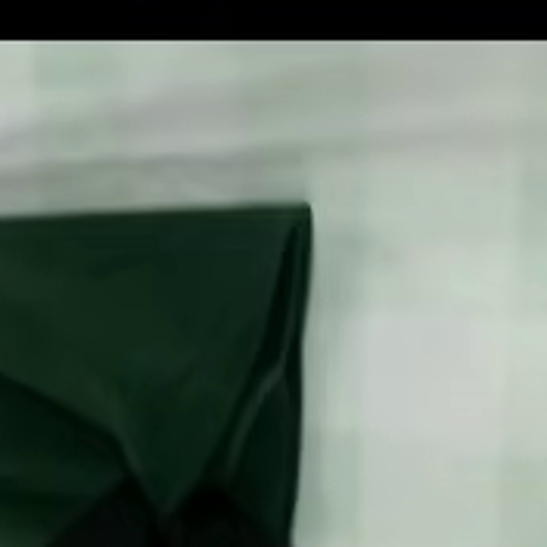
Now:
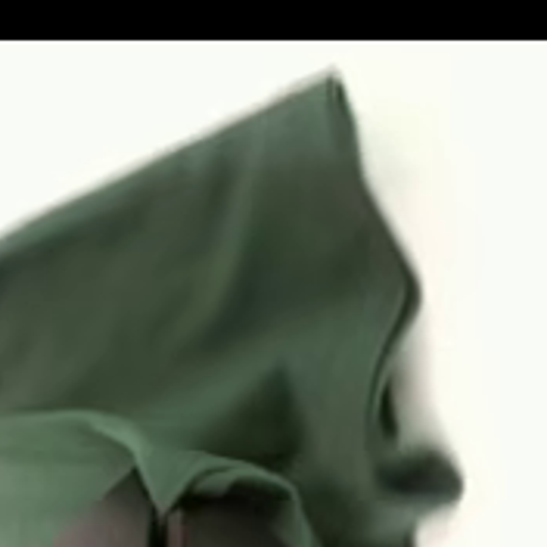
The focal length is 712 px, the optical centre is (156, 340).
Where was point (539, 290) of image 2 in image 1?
[418, 405]
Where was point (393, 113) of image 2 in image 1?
[330, 235]
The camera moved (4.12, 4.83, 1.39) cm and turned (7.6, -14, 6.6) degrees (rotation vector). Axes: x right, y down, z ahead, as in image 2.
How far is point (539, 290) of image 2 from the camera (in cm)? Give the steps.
Match in image 1: (418, 405)
Lens distortion: small
With the camera's turn undone = (418, 405) rotated by (-7.6, 14, -6.6) degrees = (661, 471)
Shift in y = 471 - 290 = 181 px
Pixels from centre = 471 - 340 = 131 px
Depth = (focal length × move down - pixels from centre × move ahead) / shift = (712 × 4.83 - 131 × 1.39) / 181 = (3438.96 - 182.09) / 181 = 3256.87 / 181 = 18.0 cm
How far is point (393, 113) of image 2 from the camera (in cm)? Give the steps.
Match in image 1: (330, 235)
Lens distortion: small
With the camera's turn undone = (330, 235) rotated by (-7.6, 14, -6.6) degrees = (517, 294)
Shift in y = 294 - 113 = 181 px
Pixels from centre = 294 - 340 = -46 px
Depth = (focal length × move down - pixels from centre × move ahead) / shift = (712 × 4.83 - (-46) × 1.39) / 181 = (3438.96 - (-63.94)) / 181 = 3502.9 / 181 = 19.4 cm
